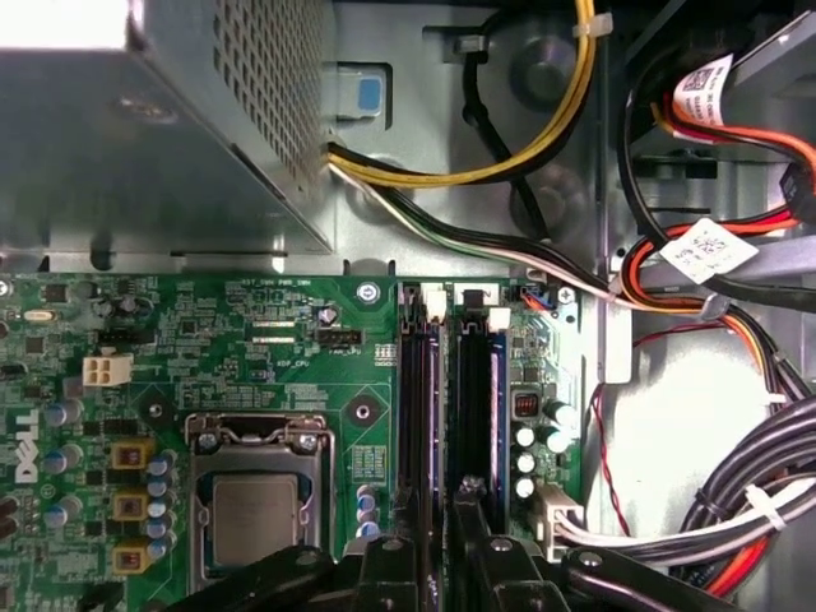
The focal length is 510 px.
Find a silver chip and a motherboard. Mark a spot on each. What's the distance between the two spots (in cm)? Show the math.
Silver chip: at (256, 506), depth ≈ 17.8 cm
Motherboard: at (199, 423), depth ≈ 17.9 cm
Difference in the image plane ≈ 3.6 cm
Depth difference = 17.9 - 17.8 = 0.1 cm
Total distance = sqrt(difference in the image plane^2 + depth difference^2) = sqrt(3.6^2 + 0.1^2) = 3.6 cm
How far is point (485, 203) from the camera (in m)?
0.197
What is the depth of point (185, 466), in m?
0.180
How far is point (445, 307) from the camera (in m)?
0.171
